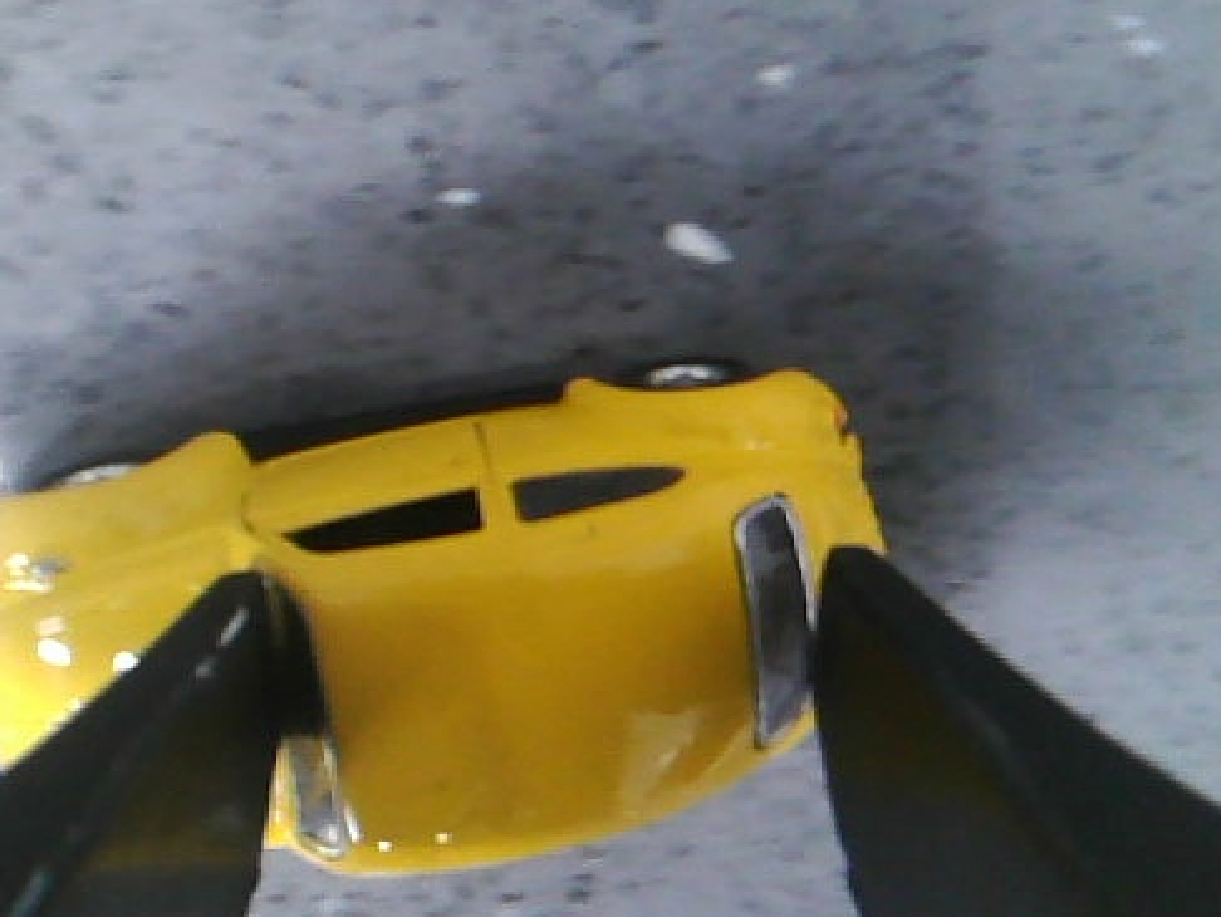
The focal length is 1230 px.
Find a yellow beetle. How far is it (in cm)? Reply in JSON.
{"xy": [551, 599], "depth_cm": 11.1}
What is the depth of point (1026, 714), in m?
0.084
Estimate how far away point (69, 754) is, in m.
0.083
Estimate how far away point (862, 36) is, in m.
0.152
